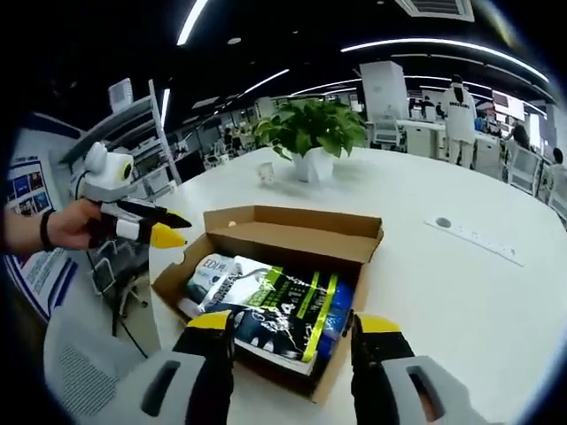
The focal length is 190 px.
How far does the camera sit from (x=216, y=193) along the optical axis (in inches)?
32.08

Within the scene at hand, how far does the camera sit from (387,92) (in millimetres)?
3520

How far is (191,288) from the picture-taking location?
0.269 m

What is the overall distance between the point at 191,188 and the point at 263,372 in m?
1.161

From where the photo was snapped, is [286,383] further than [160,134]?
No

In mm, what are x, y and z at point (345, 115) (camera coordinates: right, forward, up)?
(172, 513, 368)

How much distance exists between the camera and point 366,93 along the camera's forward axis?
12.780ft

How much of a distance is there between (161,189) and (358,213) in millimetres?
2103

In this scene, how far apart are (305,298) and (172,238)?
17.7 centimetres

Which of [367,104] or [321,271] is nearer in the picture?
[321,271]

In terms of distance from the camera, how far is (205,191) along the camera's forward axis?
88.7 centimetres

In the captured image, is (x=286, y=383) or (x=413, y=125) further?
(x=413, y=125)

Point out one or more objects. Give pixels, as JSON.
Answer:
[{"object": "power strip", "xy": [474, 237]}]

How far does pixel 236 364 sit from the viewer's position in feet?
0.642

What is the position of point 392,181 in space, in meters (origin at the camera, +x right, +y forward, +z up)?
(0.338, 0.557, 0.160)

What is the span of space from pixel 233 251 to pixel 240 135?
228.42 inches

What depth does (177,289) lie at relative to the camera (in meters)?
0.275

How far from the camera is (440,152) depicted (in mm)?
2217
